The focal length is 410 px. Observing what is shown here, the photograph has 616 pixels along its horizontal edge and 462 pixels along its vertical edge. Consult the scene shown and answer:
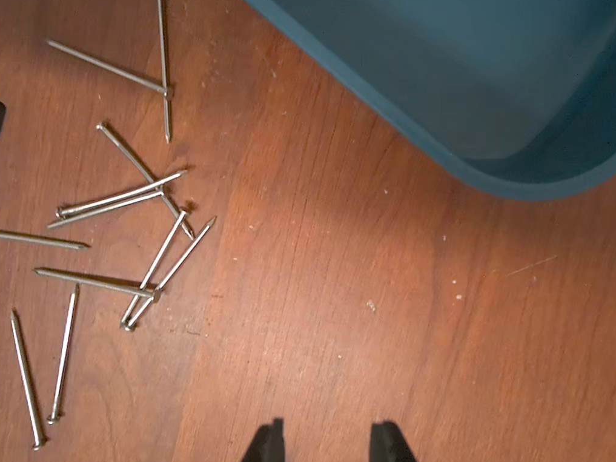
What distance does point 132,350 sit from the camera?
0.232 meters

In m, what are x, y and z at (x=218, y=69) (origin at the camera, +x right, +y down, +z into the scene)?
(-0.045, -0.077, 0.212)

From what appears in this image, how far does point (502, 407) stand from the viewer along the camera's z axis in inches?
8.37

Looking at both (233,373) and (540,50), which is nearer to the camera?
(540,50)

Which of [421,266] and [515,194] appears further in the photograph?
[421,266]

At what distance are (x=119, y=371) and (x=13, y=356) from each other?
60 mm

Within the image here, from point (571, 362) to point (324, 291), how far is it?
0.134 m

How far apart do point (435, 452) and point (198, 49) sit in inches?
9.24

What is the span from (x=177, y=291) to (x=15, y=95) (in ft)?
0.419

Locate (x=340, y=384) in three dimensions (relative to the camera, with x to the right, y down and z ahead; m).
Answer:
(0.018, 0.077, 0.221)

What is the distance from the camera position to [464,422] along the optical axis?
0.216 metres

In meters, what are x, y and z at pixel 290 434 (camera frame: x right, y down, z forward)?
(-0.009, 0.103, 0.227)

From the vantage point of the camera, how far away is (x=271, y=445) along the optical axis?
3.49 inches

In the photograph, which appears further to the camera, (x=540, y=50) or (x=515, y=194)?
(x=540, y=50)

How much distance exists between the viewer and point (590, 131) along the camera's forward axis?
0.516ft

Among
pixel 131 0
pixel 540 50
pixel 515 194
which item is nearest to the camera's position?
pixel 515 194

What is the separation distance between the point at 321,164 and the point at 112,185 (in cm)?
11.2

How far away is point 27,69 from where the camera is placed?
0.729 feet

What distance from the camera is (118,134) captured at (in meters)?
0.221

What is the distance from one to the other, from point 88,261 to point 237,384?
10.1 cm

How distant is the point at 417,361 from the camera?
0.215m

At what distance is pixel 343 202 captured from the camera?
21.2cm

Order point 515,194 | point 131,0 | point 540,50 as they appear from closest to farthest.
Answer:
1. point 515,194
2. point 540,50
3. point 131,0
